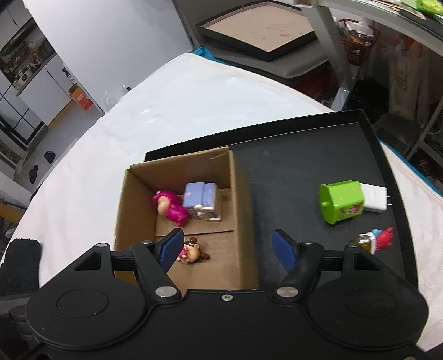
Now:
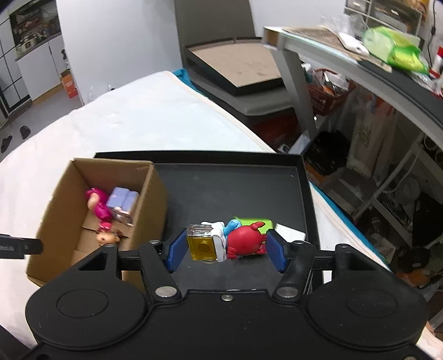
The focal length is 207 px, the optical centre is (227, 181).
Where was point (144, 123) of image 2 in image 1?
[186, 110]
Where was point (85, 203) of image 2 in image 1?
[154, 210]
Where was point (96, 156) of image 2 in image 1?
[148, 157]
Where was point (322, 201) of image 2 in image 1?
[389, 152]
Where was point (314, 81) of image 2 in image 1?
[345, 32]
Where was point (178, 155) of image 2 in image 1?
[241, 133]
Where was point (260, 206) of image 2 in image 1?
[338, 168]
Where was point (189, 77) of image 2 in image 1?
[212, 54]
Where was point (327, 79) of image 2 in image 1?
[350, 28]
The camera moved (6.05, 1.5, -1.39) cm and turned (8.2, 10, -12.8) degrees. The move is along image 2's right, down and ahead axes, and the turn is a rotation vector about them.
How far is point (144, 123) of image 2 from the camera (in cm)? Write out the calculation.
Match in image 1: (186, 110)
Lens distortion: too large to triangulate
Depth by eye ≈ 44.7 cm
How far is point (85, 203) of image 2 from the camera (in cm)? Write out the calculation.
Match in image 1: (154, 210)
Lens distortion: too large to triangulate
Depth by eye ≈ 27.8 cm
